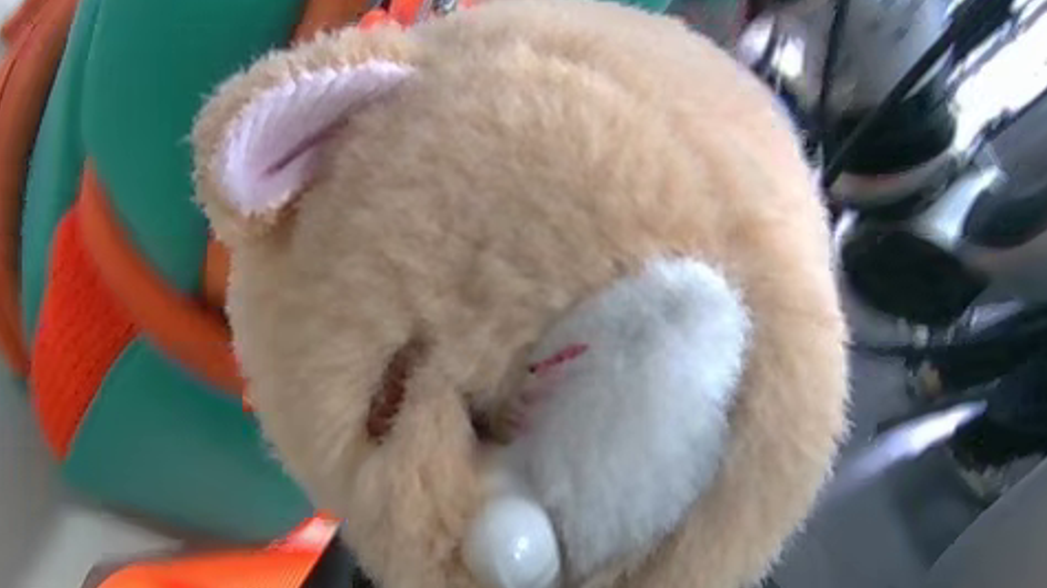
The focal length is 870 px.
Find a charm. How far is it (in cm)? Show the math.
Position in the image: (521, 322)
Endpoints: (324, 511), (834, 259)
Apparent size = √((834 - 324)² + (511 - 259)²) = 569 px
Actual size ≈ 4.3 cm
Distance from the camera = focal length × actual size / apparent size = 870 × 4.3 / 569 = 6.6 cm
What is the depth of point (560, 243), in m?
0.06
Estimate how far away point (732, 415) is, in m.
0.06
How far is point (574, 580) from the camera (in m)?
0.06
